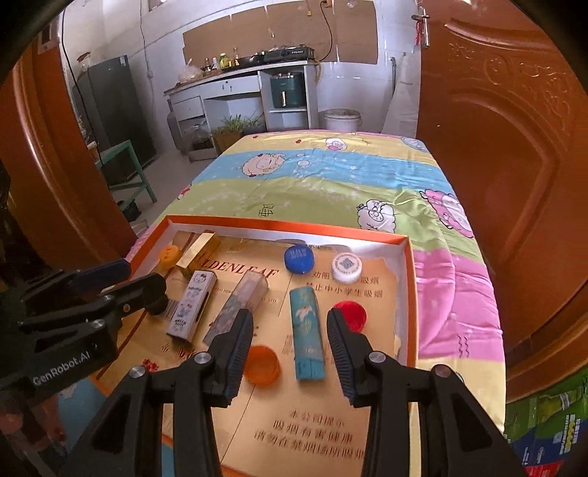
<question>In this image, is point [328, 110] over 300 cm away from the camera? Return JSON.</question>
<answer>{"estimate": false}</answer>
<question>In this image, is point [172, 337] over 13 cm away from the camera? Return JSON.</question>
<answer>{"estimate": true}</answer>
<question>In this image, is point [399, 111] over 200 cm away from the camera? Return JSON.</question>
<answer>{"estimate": false}</answer>
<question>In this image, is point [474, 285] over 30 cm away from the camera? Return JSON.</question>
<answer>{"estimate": false}</answer>
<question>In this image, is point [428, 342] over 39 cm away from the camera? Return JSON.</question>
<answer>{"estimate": false}</answer>
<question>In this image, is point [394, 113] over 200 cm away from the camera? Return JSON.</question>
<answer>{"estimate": false}</answer>
